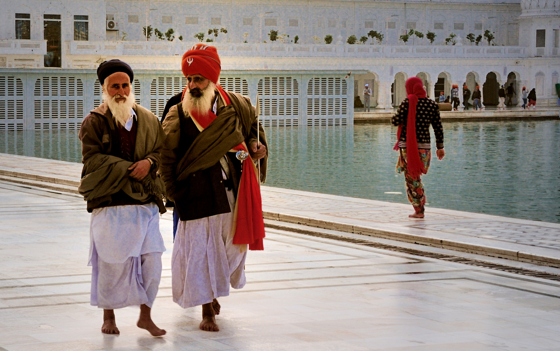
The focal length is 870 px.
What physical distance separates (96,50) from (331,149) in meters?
26.0

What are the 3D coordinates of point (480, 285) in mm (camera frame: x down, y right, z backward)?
(842, 1541, -6680)

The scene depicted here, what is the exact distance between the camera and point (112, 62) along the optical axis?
5.29 m

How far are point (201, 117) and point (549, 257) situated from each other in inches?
143

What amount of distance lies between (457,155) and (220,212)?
57.4ft

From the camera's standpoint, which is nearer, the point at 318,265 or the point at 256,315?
the point at 256,315

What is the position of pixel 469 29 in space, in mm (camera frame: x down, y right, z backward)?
(-10644, 13840, -63375)

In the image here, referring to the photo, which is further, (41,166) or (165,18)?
(165,18)

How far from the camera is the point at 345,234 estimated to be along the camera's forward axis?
937cm

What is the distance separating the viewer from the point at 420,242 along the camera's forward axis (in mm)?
8703

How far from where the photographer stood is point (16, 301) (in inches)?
236

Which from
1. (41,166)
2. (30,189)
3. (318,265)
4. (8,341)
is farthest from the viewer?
(41,166)

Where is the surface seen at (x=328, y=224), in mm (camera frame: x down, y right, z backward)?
(557, 550, -9844)

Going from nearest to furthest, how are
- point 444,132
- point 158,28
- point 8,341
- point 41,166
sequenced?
point 8,341 < point 41,166 < point 444,132 < point 158,28

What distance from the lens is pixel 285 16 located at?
60.1m

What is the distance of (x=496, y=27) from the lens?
6350 centimetres

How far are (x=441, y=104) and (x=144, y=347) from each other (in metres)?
9.12

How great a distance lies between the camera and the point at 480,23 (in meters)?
63.6

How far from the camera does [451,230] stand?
916 centimetres

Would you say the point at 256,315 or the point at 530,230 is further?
the point at 530,230

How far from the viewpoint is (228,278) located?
17.9ft

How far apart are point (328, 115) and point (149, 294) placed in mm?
36363

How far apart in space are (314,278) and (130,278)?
213cm
